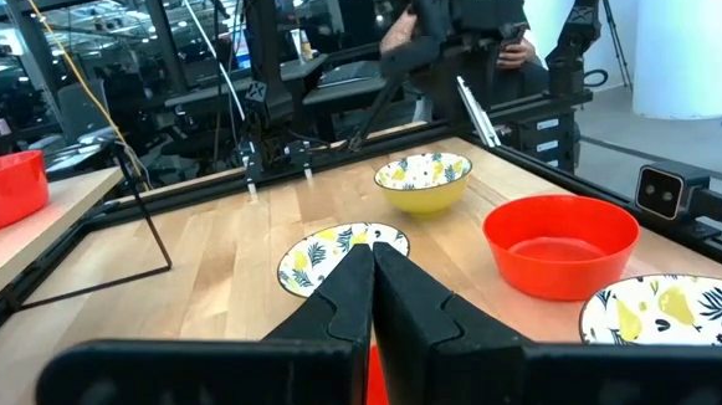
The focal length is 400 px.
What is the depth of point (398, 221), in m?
0.515
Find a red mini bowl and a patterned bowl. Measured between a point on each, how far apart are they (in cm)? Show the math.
Red mini bowl: at (562, 237), depth ~ 39.4 cm
Patterned bowl: at (313, 256), depth ~ 40.2 cm
Offset in the image plane ~ 24.6 cm
Depth offset = 40.2 - 39.4 = 0.8 cm
Straight-line distance = sqrt(offset in the image plane**2 + depth offset**2) = sqrt(24.6**2 + 0.8**2) = 24.6 cm
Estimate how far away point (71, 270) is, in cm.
59.4
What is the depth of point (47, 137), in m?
3.197
